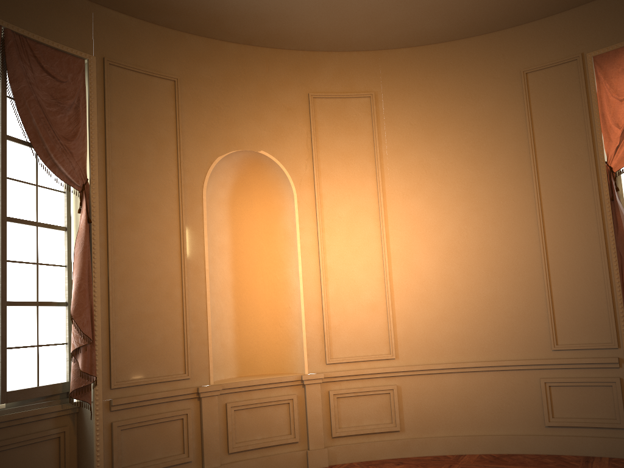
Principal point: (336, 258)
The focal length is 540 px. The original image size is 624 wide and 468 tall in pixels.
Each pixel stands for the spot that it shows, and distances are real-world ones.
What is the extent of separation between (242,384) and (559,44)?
4516 mm

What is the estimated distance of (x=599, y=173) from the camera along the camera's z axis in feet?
16.6

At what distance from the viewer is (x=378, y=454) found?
17.5 feet

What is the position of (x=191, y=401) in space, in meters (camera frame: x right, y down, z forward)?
(-1.29, 1.27, 4.81)

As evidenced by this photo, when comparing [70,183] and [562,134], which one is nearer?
[70,183]

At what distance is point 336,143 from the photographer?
5.70 metres

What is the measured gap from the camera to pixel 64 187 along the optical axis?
452 centimetres

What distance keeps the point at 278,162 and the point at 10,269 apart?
2601 mm

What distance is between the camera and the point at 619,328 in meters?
4.91

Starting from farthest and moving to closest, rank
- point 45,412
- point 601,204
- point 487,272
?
point 487,272, point 601,204, point 45,412

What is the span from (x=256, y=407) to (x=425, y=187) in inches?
109

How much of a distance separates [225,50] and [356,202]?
6.60ft

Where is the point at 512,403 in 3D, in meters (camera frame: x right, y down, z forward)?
(1.71, 1.41, 5.28)

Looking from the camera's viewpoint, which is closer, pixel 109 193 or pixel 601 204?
pixel 109 193

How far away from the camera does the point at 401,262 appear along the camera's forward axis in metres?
5.59

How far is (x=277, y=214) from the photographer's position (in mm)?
5735

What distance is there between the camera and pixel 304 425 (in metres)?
5.26

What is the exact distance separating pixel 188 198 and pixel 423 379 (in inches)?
114

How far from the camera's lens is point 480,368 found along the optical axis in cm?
536

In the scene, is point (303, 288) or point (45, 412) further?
point (303, 288)

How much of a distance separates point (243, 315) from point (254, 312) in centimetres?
12

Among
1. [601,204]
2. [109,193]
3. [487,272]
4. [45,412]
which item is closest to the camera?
[45,412]

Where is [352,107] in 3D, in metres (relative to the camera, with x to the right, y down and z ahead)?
(0.17, -1.61, 5.76)
